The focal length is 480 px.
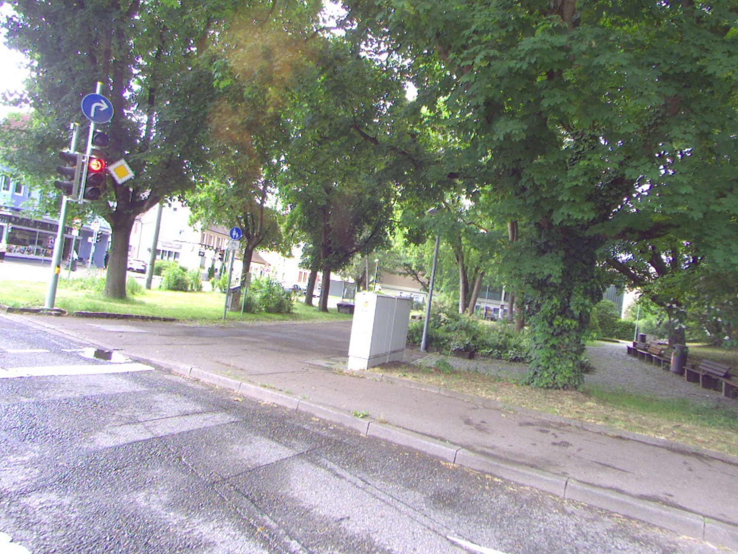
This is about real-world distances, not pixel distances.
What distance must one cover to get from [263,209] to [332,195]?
628cm

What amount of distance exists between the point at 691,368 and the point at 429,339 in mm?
10456

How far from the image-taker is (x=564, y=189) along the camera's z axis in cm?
615

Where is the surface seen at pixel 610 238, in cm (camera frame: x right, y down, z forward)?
(415, -63, 805)

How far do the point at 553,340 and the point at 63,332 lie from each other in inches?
342

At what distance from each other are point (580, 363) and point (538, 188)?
3.23 metres

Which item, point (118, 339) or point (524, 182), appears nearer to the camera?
point (524, 182)

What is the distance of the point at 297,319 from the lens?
2070 cm

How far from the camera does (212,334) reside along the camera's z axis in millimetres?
11869

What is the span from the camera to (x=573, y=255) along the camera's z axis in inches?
324

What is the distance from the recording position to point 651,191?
6.11 meters

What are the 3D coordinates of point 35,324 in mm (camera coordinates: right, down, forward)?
(-6270, 877, 9490)

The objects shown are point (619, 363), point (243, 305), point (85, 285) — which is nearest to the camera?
point (243, 305)

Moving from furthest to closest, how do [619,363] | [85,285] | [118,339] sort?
[85,285]
[619,363]
[118,339]

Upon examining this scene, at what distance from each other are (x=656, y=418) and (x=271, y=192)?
86.4ft

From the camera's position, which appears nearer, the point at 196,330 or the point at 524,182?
the point at 524,182

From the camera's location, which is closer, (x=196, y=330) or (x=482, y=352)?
(x=196, y=330)

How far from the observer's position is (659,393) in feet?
37.3

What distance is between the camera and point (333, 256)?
2659 centimetres

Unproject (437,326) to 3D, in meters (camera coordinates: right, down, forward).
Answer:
(2.29, 1.59, 15.81)

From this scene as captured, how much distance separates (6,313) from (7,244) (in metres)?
32.4

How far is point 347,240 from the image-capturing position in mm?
26581

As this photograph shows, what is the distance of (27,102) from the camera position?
601 inches
